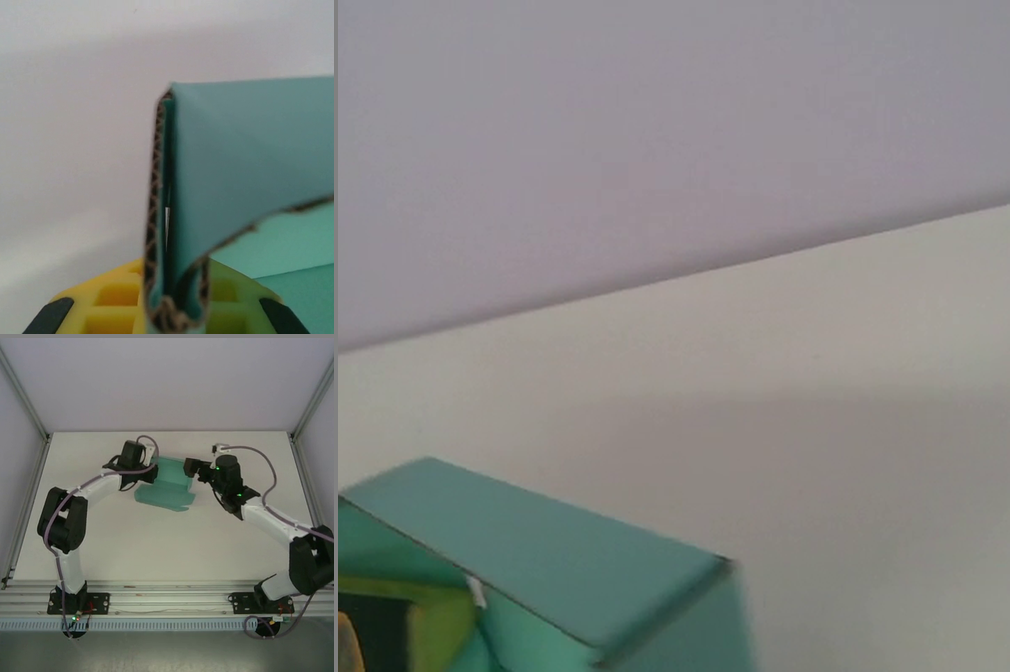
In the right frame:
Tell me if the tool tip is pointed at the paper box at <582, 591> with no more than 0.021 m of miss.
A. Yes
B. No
B
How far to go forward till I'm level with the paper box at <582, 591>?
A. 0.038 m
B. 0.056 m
B
